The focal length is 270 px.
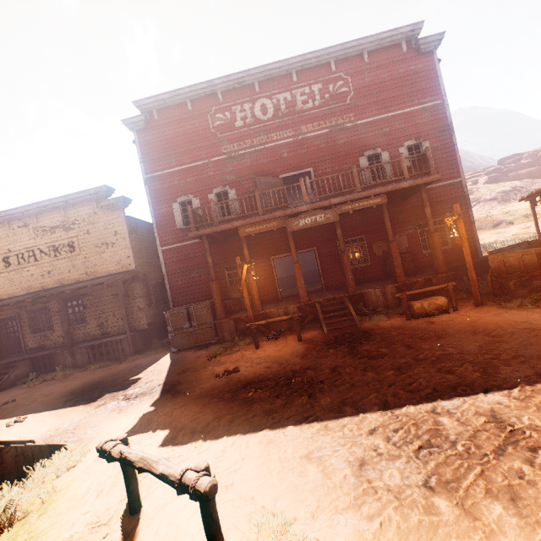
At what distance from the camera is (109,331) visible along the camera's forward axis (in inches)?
580

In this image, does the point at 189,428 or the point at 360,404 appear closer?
the point at 360,404

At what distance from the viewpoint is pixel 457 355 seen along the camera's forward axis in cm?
557

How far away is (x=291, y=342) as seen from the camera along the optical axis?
925 centimetres

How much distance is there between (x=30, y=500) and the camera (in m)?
3.91

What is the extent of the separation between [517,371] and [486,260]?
1135 cm

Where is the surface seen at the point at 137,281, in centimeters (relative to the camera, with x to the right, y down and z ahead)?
(-718, 62, 1459)

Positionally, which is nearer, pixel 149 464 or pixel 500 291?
pixel 149 464

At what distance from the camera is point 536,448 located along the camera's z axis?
117 inches

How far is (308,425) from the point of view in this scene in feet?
14.1

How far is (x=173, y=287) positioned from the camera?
14.6 m

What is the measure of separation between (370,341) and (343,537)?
5614mm

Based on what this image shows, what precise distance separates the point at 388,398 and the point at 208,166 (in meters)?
13.6

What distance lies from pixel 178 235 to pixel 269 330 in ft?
23.7

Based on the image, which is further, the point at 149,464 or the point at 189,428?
the point at 189,428

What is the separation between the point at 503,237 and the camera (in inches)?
1085

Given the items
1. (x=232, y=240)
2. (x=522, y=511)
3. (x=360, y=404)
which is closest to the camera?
(x=522, y=511)

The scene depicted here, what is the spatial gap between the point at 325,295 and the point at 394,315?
308 centimetres

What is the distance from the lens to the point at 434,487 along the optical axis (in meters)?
2.76

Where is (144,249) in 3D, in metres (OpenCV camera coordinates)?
(-7.45, -1.22, 15.95)

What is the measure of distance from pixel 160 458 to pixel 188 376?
569 centimetres

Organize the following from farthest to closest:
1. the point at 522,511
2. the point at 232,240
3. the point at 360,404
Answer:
1. the point at 232,240
2. the point at 360,404
3. the point at 522,511

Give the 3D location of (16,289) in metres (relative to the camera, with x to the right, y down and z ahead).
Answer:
(-14.23, 1.07, 15.16)
